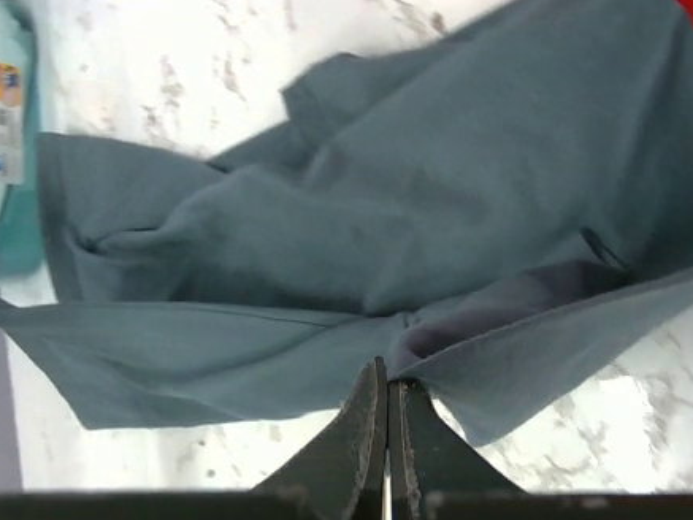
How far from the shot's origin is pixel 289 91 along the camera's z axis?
0.396 meters

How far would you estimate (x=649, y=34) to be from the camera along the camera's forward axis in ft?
0.734

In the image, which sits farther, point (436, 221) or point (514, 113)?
point (436, 221)

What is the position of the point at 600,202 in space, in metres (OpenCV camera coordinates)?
(0.105, -0.024, 0.251)

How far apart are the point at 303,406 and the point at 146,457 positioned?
23.9 centimetres

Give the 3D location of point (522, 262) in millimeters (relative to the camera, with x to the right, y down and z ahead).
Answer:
(81, 1, 281)

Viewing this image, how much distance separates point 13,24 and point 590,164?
26.70 inches

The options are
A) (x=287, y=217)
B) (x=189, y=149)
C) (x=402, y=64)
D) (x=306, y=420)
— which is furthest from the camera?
(x=189, y=149)

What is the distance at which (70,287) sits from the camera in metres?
0.631

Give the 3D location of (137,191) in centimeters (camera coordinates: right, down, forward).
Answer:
(-17.6, -5.8, 54.5)

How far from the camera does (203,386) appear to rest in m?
0.420

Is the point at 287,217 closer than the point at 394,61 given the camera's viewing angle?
No

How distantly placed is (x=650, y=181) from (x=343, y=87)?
0.594ft

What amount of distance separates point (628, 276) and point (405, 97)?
0.457 feet

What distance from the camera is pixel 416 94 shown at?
1.008 feet

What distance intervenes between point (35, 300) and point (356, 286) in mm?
525

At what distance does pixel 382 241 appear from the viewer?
32.3cm

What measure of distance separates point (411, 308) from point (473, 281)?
0.127 feet

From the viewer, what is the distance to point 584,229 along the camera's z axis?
259mm

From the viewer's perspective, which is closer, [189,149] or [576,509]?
[576,509]

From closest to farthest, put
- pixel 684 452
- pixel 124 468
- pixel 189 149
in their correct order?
pixel 684 452 < pixel 189 149 < pixel 124 468

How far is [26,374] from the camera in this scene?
758 mm

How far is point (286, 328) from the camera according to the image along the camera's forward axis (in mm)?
350
